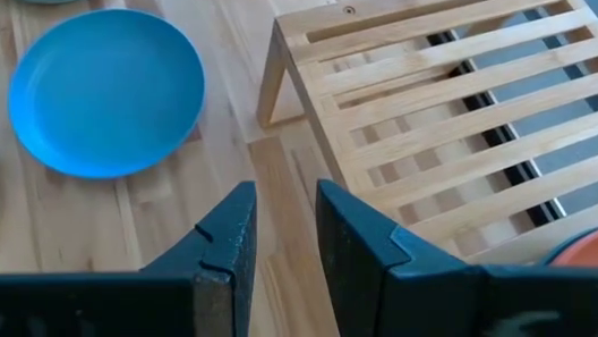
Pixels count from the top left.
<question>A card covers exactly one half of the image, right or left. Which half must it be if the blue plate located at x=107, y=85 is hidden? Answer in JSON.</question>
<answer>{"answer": "left"}</answer>
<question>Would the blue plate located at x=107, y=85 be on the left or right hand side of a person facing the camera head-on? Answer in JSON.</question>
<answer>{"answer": "right"}</answer>
